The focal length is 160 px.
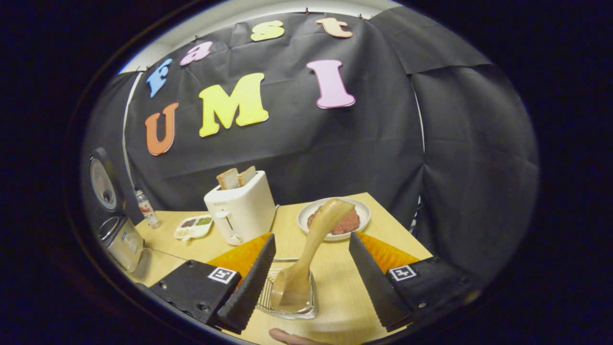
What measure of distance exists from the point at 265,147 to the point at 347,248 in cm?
52.6

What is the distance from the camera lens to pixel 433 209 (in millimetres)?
591

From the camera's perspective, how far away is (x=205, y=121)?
22.76 inches

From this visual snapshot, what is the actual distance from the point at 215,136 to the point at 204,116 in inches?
5.77

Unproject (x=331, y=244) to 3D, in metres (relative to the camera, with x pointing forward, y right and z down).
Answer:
(0.321, 0.054, 0.180)

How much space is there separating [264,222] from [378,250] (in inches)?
12.82

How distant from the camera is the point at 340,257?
0.273m

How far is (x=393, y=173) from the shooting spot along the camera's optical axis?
0.670 metres

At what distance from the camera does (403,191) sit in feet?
2.303

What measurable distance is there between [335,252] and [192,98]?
3.137 feet

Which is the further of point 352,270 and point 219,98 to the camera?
point 219,98

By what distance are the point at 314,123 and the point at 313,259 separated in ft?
1.797

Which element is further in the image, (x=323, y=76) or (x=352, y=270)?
(x=323, y=76)

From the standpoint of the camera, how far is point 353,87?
0.560 meters

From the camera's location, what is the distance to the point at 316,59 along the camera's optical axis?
1.727 ft

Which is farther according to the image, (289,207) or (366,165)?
(366,165)

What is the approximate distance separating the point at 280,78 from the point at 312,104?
21.1 centimetres

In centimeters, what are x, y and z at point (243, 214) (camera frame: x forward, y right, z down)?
(30.8, -14.4, 9.7)

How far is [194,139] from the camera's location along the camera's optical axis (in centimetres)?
58.3

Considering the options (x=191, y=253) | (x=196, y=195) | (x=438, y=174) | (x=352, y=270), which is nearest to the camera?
(x=352, y=270)

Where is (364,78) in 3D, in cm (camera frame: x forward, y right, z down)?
(54.7, 26.2, -50.9)

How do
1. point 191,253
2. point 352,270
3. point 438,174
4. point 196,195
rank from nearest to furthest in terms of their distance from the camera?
point 352,270
point 191,253
point 438,174
point 196,195

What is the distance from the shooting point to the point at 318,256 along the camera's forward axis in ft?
0.935
